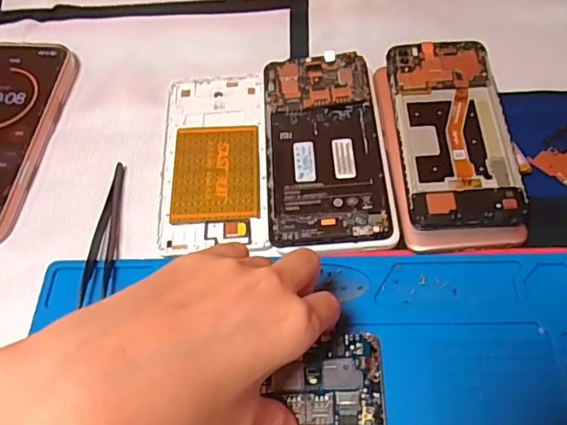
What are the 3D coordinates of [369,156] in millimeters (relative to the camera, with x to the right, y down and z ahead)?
(56, -36, 344)

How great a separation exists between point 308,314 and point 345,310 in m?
0.088

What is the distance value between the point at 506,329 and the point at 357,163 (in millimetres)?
133

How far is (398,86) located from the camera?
1.208ft

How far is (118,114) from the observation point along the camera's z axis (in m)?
0.393

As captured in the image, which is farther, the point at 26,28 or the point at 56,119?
the point at 26,28

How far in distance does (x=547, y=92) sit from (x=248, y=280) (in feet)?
0.928

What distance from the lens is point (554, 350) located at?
27.9 centimetres

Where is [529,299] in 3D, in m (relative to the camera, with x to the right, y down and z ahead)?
(0.138, 0.049, 0.294)

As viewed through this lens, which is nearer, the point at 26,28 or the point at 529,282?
the point at 529,282

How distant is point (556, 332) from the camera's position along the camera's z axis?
0.283 meters

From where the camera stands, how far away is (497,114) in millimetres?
350

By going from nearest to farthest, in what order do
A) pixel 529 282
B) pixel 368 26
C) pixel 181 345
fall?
pixel 181 345 < pixel 529 282 < pixel 368 26

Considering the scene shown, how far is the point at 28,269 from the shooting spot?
0.332m

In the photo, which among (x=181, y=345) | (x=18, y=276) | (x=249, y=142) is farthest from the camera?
(x=249, y=142)

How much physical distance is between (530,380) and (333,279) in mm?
118

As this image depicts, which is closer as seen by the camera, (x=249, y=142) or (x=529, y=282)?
(x=529, y=282)

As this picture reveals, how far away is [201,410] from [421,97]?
260 millimetres

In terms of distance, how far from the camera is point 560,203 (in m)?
0.326

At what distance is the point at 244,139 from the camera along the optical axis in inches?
14.43

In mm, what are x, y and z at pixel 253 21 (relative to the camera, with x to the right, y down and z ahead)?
(-23, -149, 422)

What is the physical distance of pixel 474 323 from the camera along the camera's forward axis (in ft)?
0.956

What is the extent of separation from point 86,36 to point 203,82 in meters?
0.109
